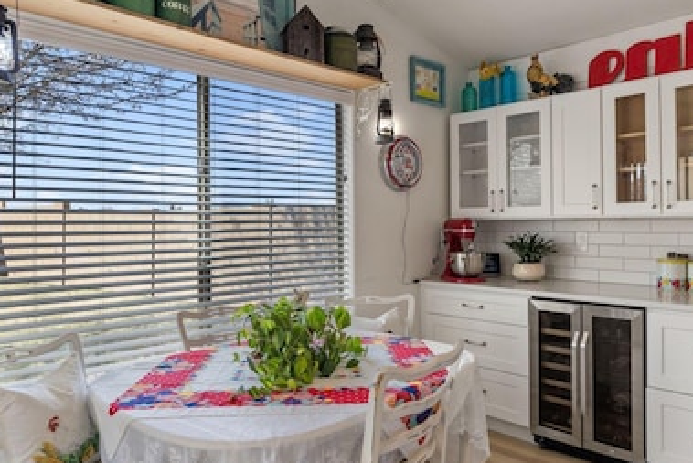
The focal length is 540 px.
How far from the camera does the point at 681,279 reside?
9.86 feet

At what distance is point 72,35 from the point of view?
89.3 inches

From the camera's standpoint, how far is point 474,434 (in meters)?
2.05

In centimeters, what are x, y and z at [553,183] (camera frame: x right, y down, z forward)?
(132, -30, 341)

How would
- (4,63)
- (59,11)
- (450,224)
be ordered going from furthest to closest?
(450,224)
(59,11)
(4,63)

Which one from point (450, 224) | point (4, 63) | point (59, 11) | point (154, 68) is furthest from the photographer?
point (450, 224)

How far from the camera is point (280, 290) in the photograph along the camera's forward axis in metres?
3.12

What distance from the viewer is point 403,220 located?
370cm

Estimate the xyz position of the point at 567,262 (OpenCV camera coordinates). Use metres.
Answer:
(1.51, 0.21, 3.63)

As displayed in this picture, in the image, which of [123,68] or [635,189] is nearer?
[123,68]

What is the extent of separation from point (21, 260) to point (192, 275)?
29.4 inches

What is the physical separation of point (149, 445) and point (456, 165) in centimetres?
302

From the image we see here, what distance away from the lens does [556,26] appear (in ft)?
11.1

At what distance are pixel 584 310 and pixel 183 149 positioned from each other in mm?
2272

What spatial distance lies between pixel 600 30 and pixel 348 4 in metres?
1.58

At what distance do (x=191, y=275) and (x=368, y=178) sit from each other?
4.31 feet

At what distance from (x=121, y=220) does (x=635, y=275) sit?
9.66 feet

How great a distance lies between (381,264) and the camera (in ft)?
11.7

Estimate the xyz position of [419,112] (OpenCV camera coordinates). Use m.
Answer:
(0.52, -0.83, 3.79)

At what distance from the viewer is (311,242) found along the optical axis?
3259 millimetres

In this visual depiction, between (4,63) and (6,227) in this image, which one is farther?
(6,227)

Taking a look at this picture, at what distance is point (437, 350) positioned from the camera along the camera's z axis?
218 centimetres

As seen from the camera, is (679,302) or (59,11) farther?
(679,302)
